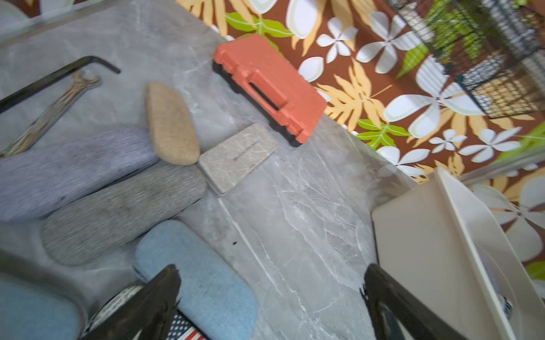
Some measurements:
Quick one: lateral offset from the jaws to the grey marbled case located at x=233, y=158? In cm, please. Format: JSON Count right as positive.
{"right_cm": -6.1}
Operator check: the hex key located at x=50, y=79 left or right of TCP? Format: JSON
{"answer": "left"}
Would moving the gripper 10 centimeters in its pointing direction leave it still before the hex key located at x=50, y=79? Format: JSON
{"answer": true}
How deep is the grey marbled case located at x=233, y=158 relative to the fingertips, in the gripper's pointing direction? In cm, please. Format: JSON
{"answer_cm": 22.5}
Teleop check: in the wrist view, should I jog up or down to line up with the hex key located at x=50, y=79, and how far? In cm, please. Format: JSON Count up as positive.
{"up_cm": 7.2}
